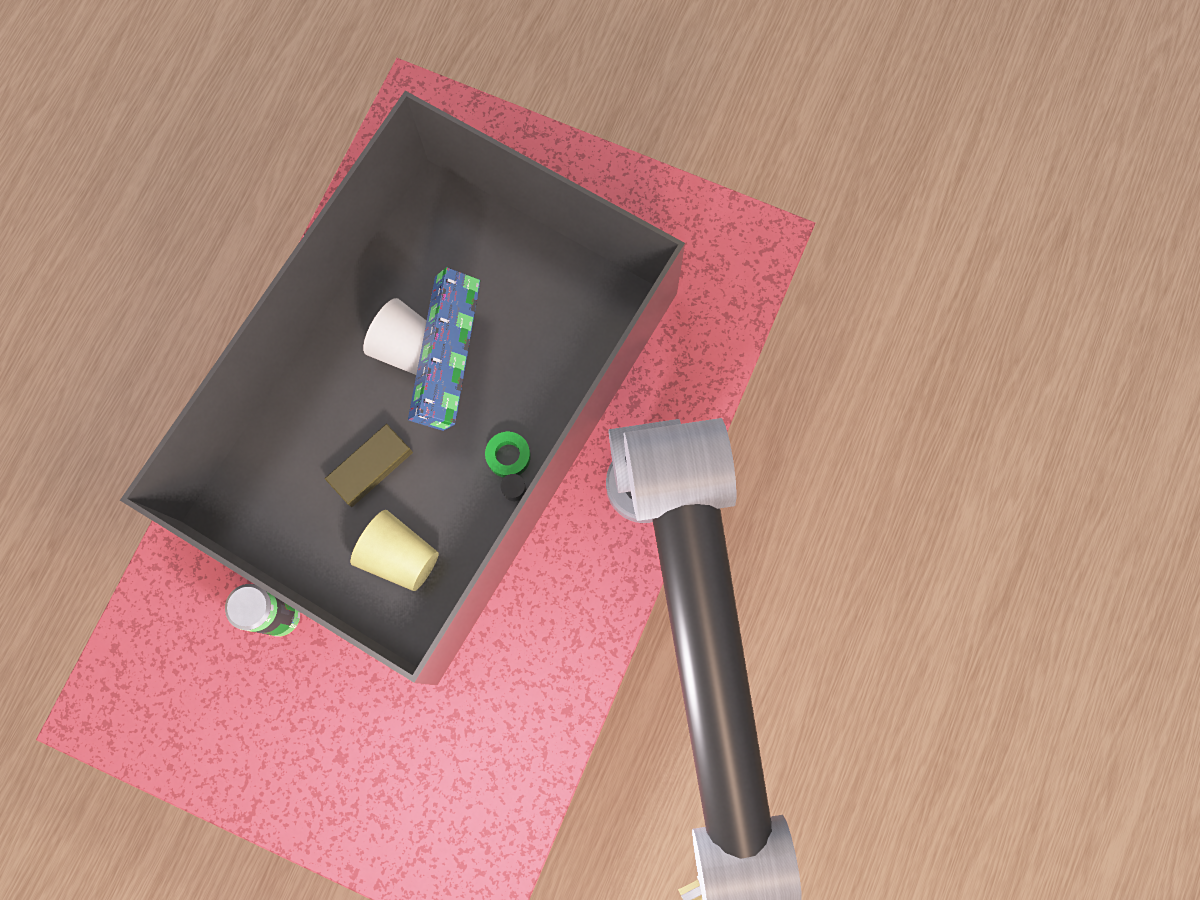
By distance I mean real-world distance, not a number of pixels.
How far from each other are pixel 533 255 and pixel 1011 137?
1.211m

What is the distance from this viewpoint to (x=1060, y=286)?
7.080 feet

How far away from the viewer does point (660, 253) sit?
54.86 inches

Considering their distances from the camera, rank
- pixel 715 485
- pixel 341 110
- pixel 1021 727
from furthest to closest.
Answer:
1. pixel 341 110
2. pixel 1021 727
3. pixel 715 485

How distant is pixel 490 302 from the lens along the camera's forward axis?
1501 mm

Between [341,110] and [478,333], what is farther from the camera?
[341,110]

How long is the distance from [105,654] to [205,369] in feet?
2.786

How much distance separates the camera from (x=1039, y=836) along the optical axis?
1.935m

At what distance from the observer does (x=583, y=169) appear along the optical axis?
154.6 cm

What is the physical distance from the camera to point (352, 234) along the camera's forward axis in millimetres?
1453

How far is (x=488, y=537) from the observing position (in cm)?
143.1

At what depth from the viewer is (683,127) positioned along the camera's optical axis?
224.0 centimetres

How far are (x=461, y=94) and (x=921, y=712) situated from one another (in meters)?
1.299

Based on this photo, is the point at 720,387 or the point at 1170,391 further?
the point at 1170,391

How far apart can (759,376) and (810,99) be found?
593 millimetres

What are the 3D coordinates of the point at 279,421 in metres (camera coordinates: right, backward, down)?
(-0.421, -1.467, -0.037)

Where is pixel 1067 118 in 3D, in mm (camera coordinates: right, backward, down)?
(935, -2237, -663)
